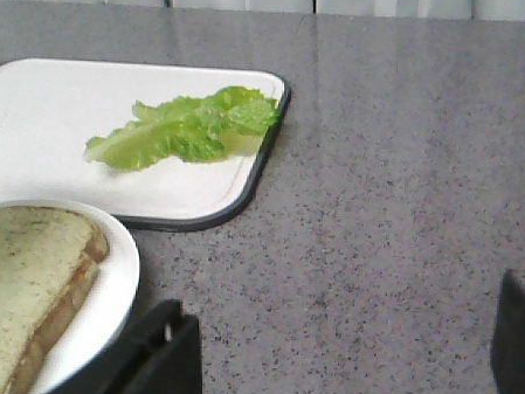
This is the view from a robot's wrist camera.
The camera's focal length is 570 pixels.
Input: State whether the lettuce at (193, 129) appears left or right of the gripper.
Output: Left
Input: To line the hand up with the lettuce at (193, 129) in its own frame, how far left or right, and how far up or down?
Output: 119 mm left, then 56 mm down
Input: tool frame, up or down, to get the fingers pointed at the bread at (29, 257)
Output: Down
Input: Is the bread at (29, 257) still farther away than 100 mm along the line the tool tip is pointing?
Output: Yep
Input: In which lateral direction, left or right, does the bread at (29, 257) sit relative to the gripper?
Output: Left
